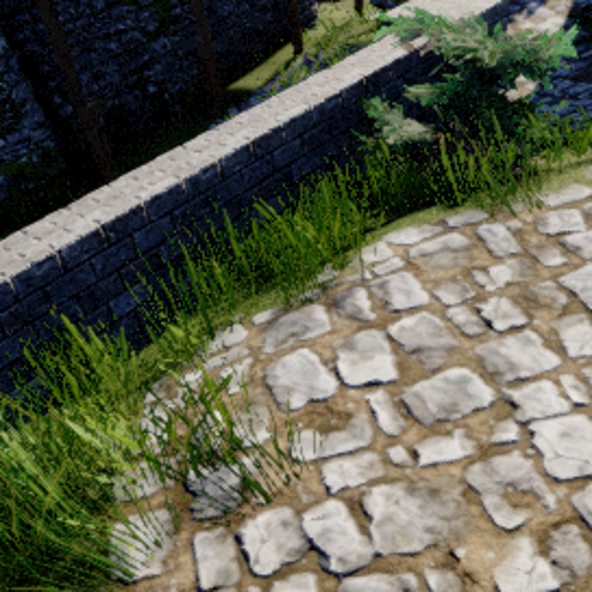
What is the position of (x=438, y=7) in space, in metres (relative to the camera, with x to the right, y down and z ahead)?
(1.54, -3.01, 7.77)

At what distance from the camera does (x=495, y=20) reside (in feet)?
25.2

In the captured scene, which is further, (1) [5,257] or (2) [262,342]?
(1) [5,257]

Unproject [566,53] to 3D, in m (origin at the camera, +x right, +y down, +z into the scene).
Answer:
(1.99, -1.73, 5.22)

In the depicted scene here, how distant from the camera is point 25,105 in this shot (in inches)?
614

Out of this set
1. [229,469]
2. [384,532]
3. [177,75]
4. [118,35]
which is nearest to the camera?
[384,532]

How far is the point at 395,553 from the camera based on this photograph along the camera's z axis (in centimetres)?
245

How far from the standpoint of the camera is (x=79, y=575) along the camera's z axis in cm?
263

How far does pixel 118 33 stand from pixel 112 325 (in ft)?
47.1

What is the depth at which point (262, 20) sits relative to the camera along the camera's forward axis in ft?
72.1

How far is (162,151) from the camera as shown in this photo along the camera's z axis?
17.4 metres

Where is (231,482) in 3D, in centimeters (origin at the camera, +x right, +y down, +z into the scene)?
(-27, 80, 289)

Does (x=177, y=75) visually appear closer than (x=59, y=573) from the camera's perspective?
No

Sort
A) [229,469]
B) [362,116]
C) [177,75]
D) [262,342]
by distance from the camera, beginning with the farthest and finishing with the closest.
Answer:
[177,75] > [362,116] > [262,342] > [229,469]

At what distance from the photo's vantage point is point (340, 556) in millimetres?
2489

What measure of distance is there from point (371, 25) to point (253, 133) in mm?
11067

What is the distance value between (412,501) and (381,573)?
0.34 m

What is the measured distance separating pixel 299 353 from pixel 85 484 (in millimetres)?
1195

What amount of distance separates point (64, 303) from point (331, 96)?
3022 millimetres

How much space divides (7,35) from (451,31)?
1304 cm

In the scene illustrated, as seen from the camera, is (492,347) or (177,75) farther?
(177,75)

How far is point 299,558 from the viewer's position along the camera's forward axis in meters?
2.52

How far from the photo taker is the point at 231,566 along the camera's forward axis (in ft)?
8.32
